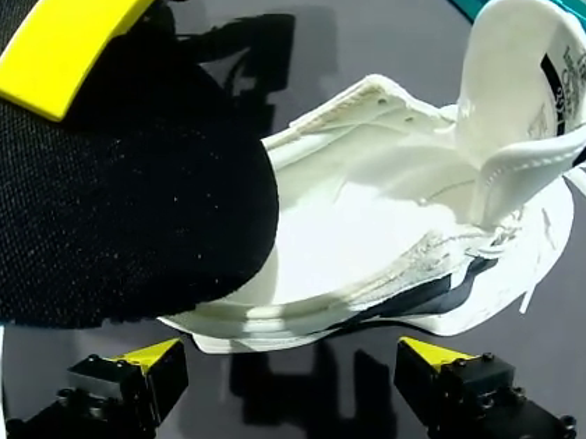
Judging by depth only, is the point at (374,42) nearer to the viewer than the insole @ (63,155)? Format: JSON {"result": false}
What distance separates the insole @ (63,155) from the point at (306,317)? I need it in millimetres. Format: JSON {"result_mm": 86}
Which has more distance from the camera: the point at (433,60) or the point at (389,289)? Format: JSON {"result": "point at (433,60)"}
Depth estimate for the point at (173,350), please. I need it in millimetres. Format: JSON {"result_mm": 96}
